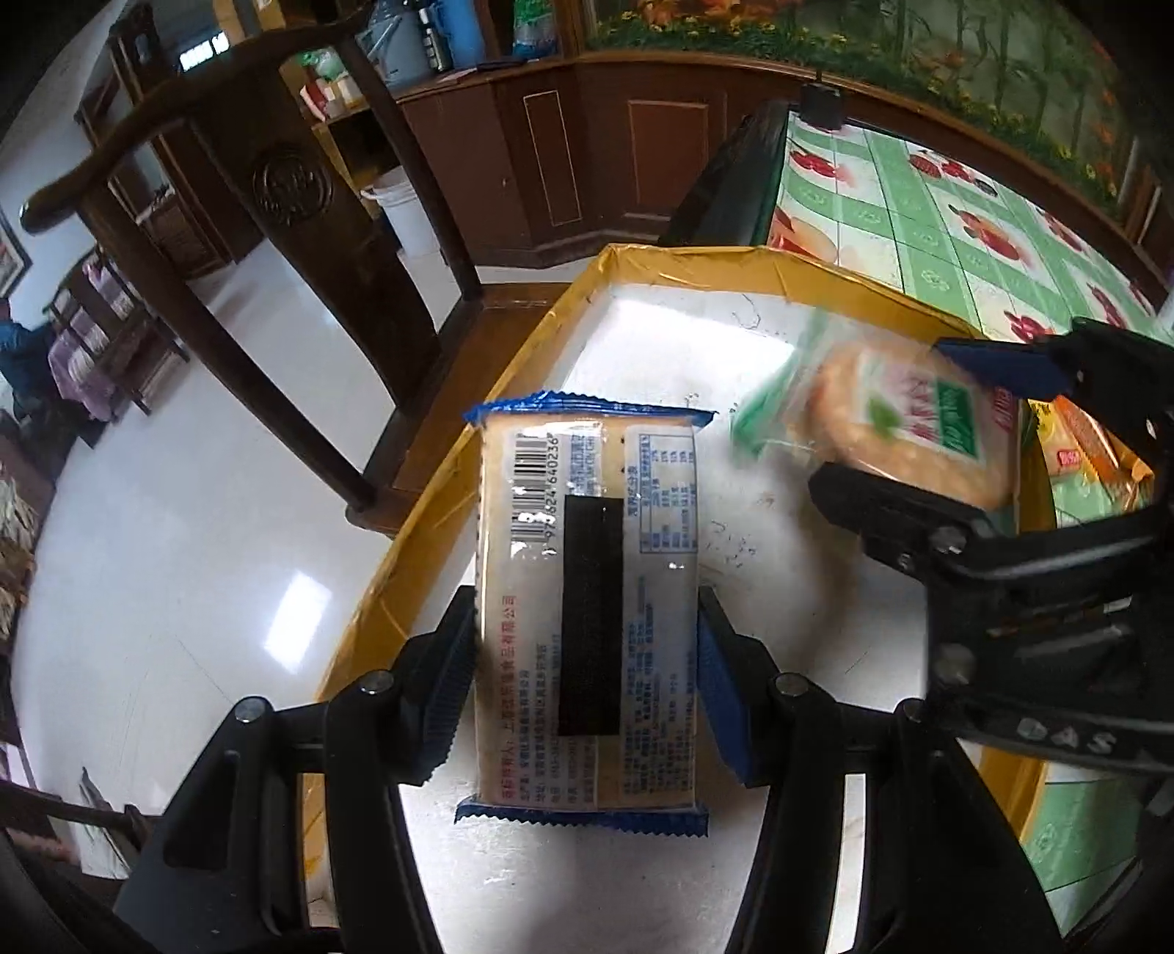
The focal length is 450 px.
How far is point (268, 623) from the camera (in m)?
0.950
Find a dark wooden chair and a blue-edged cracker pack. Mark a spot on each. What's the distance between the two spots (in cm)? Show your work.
Dark wooden chair: at (279, 221), depth ≈ 30.5 cm
Blue-edged cracker pack: at (588, 610), depth ≈ 10.3 cm
Offset across the image ≈ 40.5 cm
Depth offset = 30.5 − 10.3 = 20.2 cm
Total distance = √(offset across the image² + depth offset²) = √(40.5² + 20.2²) = 45.3 cm
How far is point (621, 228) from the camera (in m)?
1.332
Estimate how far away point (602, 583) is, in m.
0.105
